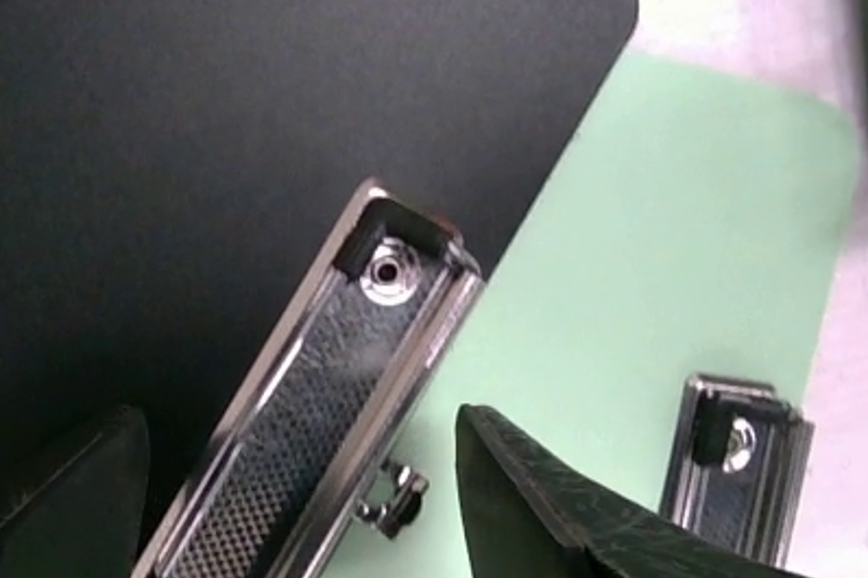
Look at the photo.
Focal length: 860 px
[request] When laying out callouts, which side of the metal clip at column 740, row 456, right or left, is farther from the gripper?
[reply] right
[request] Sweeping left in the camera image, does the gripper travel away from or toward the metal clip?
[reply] away from
